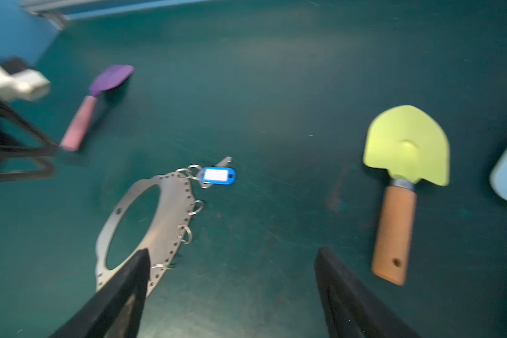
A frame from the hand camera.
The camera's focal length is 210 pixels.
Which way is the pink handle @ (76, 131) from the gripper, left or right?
It's left for the pink handle @ (76, 131).
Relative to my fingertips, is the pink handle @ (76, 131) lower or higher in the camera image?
In the camera image, the pink handle @ (76, 131) appears higher than the fingertips.
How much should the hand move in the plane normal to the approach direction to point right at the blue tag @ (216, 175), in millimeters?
The sideways and vertical offset from the gripper's axis to the blue tag @ (216, 175) is 15 mm left and 83 mm down.
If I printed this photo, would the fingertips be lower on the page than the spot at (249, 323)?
No.
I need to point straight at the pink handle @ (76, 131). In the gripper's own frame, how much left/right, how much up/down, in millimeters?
It's 274 mm left and 74 mm down in the gripper's frame.
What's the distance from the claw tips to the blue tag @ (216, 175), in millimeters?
I estimate 192 mm.
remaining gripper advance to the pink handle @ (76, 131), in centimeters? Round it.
Around 29 cm to go.
